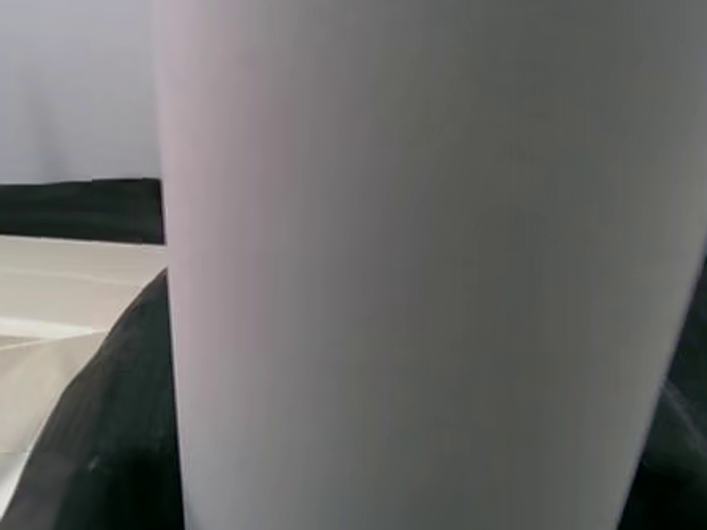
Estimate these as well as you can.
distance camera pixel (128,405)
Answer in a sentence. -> The depth of pixel (128,405) is 0.060 metres.
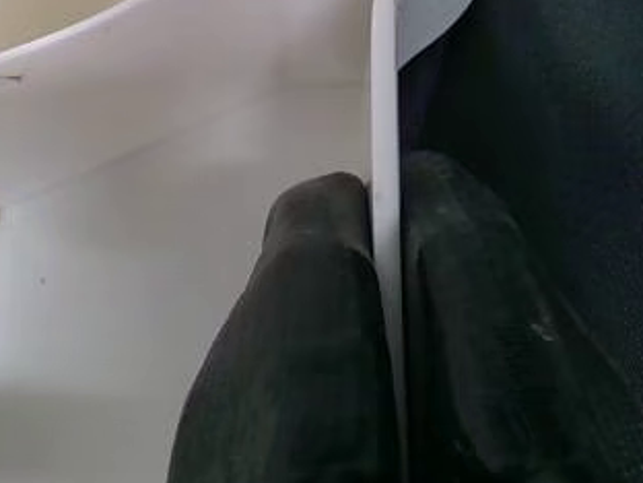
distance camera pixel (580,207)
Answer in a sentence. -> The depth of pixel (580,207) is 0.127 metres.
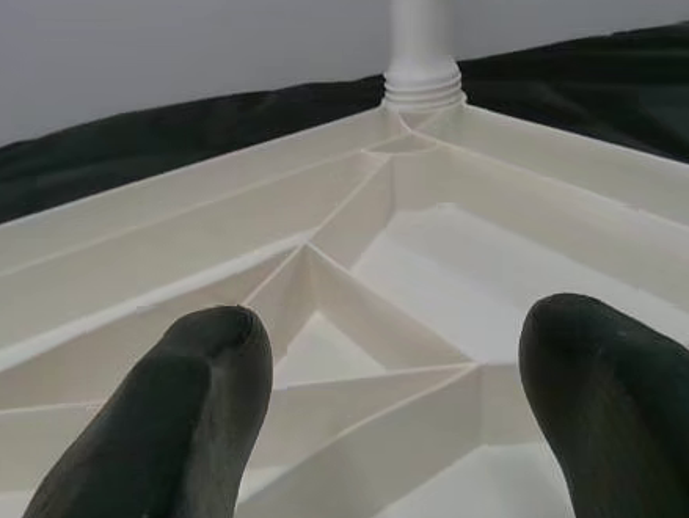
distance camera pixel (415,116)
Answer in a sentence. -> The depth of pixel (415,116) is 0.372 metres.
